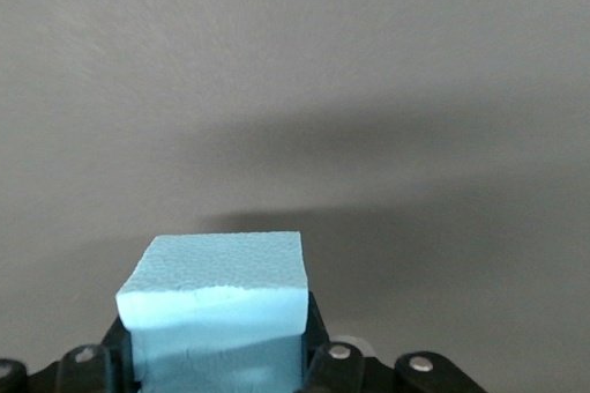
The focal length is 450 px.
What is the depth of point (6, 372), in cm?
10.8
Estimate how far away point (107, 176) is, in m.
0.234
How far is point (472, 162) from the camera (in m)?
0.230
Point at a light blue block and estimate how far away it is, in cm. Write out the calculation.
Pixel: (214, 304)
Opposite edges: (133, 337), (301, 333)
Apparent span = √((301 - 133)² + (337 - 333)²) = 168 px
True span ≈ 5.0 cm
Depth = focal length · true span / apparent span = 450 · 5.0 / 168 = 13.4 cm
